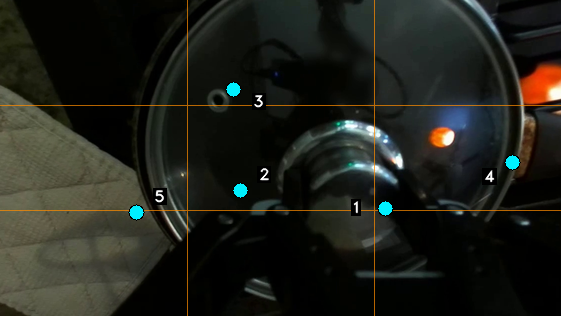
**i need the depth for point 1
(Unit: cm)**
15.4 cm.

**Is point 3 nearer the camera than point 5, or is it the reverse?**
Point 3.

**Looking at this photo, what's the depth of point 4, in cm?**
18.9 cm.

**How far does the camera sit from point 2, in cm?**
20.0 cm.

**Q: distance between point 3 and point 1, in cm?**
8.9 cm.

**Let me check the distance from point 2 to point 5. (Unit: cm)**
13.8 cm.

